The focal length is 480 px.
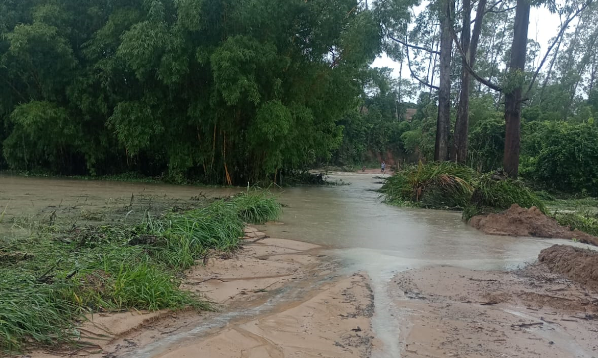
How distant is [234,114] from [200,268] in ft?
35.6

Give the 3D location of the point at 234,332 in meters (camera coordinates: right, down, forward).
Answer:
(-0.46, 1.11, 3.48)

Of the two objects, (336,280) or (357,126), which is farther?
(357,126)

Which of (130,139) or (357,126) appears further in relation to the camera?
(357,126)

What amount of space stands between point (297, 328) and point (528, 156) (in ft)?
68.7

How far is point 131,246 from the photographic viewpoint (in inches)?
194

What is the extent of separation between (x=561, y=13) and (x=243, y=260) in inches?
443

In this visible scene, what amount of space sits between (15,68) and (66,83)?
188 centimetres

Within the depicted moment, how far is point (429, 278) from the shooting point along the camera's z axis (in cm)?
524

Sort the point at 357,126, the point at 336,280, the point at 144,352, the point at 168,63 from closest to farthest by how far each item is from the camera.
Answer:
the point at 144,352, the point at 336,280, the point at 168,63, the point at 357,126

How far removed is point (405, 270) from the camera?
564 centimetres

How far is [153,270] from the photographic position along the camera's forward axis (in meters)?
4.15

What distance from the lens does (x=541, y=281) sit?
5238 mm

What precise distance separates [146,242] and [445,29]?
14.5 m

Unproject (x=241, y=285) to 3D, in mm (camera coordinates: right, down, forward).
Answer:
(-563, 1044, 4723)

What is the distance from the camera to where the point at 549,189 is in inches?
729

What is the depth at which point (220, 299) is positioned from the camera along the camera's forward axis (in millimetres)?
4254

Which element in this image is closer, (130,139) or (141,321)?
(141,321)

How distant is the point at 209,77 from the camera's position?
15719 mm

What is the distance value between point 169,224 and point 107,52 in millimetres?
13063

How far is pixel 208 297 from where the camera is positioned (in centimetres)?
423

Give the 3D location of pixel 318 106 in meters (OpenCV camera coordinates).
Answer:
(0.68, -2.57, 17.03)

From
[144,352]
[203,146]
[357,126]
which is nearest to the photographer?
[144,352]
